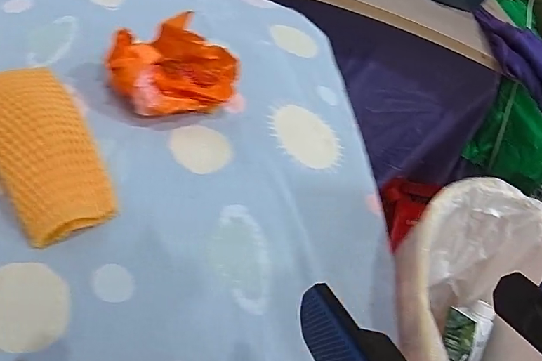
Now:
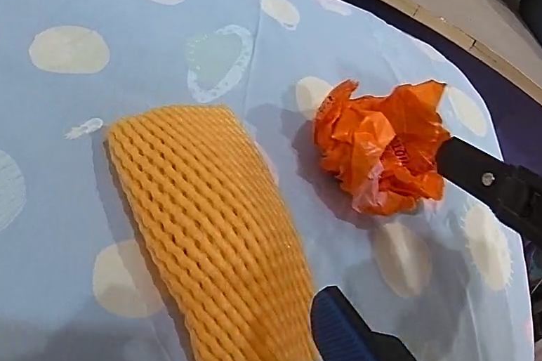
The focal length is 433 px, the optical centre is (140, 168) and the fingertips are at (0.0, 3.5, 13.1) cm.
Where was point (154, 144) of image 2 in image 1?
out of view
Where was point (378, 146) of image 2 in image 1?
[143, 65]
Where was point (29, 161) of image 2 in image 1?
out of view
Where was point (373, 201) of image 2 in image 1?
[149, 104]
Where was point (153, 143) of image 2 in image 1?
out of view
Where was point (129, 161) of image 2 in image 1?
out of view
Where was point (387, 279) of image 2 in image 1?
[183, 162]
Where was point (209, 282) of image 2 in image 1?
[19, 165]
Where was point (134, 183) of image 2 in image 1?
out of view
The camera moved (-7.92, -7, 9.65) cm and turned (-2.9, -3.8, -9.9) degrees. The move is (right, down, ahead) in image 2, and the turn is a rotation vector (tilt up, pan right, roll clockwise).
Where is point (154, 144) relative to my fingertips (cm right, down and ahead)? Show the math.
Match in image 1: out of view, so can't triangulate
Depth by eye ≈ 18.9 cm
Right of the camera = (x − centre x) × depth / focal length = (154 − 140) × 18.9 / 433 = 0.6 cm
Down from the camera = (y − centre y) × depth / focal length = (144 − 168) × 18.9 / 433 = -1.0 cm
Offset = (right, down, depth) − fingertips = (0.6, -1.0, 18.9) − (0.0, 3.5, 13.1) = (0.6, -4.5, 5.8) cm
Between the fingers? no
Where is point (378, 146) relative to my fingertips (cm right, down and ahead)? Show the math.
Match in image 1: (143, 65)
Lens distortion: too large to triangulate
Depth by eye ≈ 18.3 cm
Right of the camera ≈ 11.3 cm
Down from the camera ≈ -1.0 cm
Offset = (right, down, depth) − fingertips = (11.3, -1.0, 18.3) − (0.0, 3.5, 13.1) = (11.3, -4.5, 5.2) cm
Between the fingers? no
